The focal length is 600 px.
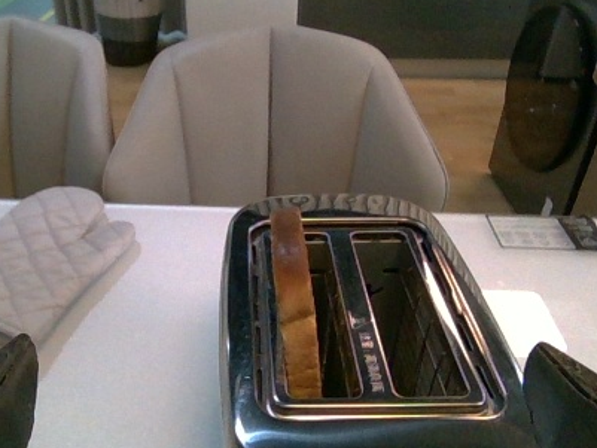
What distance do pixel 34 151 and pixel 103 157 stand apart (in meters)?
0.173

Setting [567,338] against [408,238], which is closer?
[408,238]

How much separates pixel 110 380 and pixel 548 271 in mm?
504

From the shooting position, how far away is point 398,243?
0.421m

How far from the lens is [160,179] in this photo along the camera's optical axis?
0.867m

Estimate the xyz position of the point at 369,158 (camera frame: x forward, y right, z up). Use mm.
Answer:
(926, 107, 100)

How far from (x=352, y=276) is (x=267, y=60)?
0.627 m

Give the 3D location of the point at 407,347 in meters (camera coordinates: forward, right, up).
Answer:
(0.409, 0.072, -0.083)

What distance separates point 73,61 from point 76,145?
131 millimetres

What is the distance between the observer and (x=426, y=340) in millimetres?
371

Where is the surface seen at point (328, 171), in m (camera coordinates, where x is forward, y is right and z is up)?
(0.949, 0.045, 0.082)

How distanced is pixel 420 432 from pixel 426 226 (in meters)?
0.179

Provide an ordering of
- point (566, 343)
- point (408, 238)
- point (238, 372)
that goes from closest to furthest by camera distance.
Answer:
point (238, 372), point (408, 238), point (566, 343)

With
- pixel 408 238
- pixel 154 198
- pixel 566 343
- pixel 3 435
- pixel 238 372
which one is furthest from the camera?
pixel 154 198

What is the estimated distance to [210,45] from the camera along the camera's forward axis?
0.896 meters

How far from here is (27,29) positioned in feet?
3.041

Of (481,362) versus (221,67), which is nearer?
(481,362)

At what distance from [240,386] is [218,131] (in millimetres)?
669

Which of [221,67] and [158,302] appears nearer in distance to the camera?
[158,302]

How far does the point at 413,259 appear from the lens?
40.1cm

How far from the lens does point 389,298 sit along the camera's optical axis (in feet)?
1.443

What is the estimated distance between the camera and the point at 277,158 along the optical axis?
37.32 inches

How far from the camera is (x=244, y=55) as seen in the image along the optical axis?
0.913 metres
